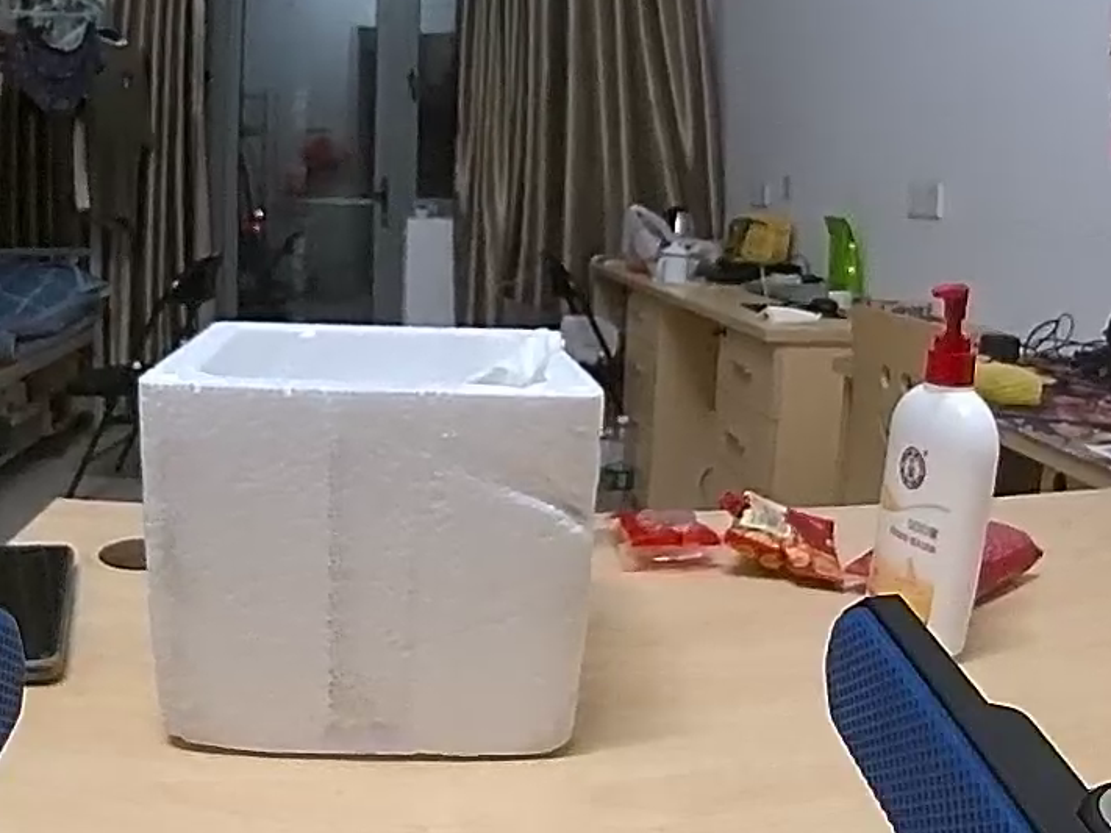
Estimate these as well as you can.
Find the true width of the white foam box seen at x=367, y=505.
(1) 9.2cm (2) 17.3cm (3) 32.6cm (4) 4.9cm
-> (2)
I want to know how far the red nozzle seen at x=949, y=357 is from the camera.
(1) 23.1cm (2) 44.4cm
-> (2)
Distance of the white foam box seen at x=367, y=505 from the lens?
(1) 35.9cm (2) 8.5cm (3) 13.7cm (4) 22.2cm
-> (1)
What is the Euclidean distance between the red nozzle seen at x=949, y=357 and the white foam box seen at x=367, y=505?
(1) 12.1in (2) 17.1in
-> (1)
